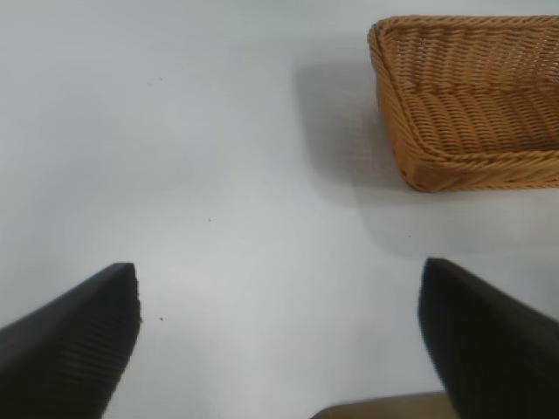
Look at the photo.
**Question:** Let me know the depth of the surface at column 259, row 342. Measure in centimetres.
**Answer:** 35.0 centimeters

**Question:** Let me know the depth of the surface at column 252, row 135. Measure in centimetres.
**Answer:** 46.7 centimeters

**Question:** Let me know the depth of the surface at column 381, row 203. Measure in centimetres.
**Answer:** 43.3 centimeters

